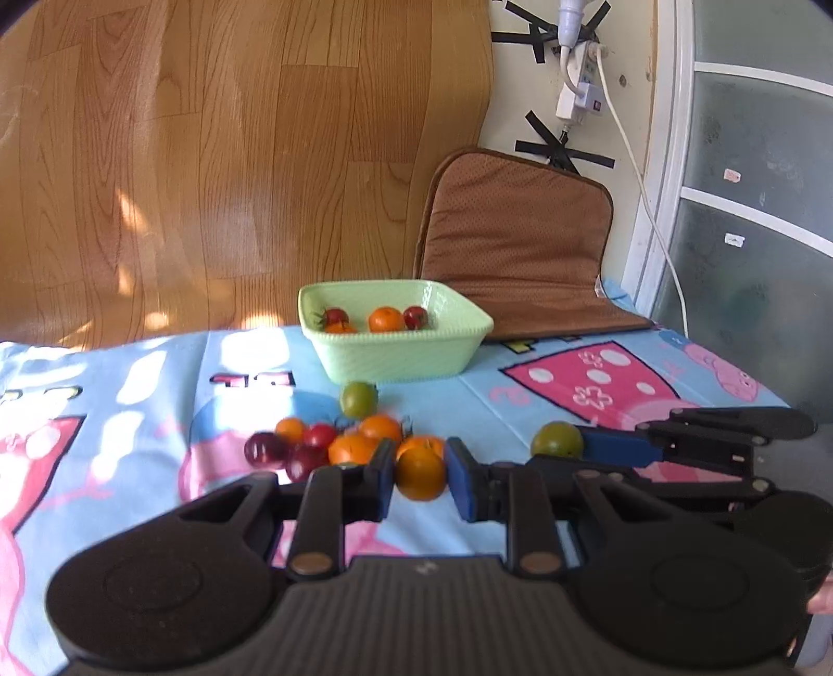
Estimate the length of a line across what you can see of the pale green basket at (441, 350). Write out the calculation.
Real size ≈ 16.2 cm
Edges: (304, 334), (493, 326)
Apparent size = √((493 − 304)² + (334 − 326)²) = 189 px
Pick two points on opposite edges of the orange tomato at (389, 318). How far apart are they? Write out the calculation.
Real size ≈ 3.7 cm
Edges: (368, 319), (403, 318)
Apparent size = √((403 − 368)² + (319 − 318)²) = 35 px
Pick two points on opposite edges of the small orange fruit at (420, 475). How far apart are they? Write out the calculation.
Real size ≈ 2.0 cm
Edges: (420, 448), (420, 501)
Apparent size = 501 − 448 = 53 px
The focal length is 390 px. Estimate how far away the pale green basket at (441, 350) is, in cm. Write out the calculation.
Depth = focal length × real size ÷ apparent size = 390 × 16.2 ÷ 189 = 33.4 cm
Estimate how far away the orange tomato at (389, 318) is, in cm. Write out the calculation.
Depth = focal length × real size ÷ apparent size = 390 × 3.7 ÷ 35 = 41.2 cm
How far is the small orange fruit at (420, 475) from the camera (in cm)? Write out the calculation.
Depth = focal length × real size ÷ apparent size = 390 × 2.0 ÷ 53 = 14.7 cm
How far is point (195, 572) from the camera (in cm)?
5.0
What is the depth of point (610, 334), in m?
0.502
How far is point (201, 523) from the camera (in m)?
0.065
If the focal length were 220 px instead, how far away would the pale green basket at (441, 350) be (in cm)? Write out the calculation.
Depth = focal length × real size ÷ apparent size = 220 × 16.2 ÷ 189 = 18.9 cm
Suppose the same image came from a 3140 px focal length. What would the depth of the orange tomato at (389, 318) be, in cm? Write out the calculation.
Depth = focal length × real size ÷ apparent size = 3140 × 3.7 ÷ 35 = 331.9 cm
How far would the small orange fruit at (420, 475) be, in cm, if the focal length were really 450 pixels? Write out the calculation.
Depth = focal length × real size ÷ apparent size = 450 × 2.0 ÷ 53 = 17.0 cm
